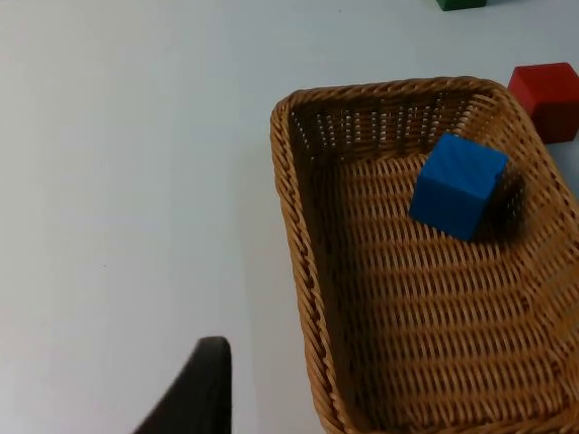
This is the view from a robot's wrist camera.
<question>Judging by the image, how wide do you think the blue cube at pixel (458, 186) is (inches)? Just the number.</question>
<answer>2.0</answer>
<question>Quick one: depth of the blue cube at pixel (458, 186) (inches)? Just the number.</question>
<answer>17.3</answer>
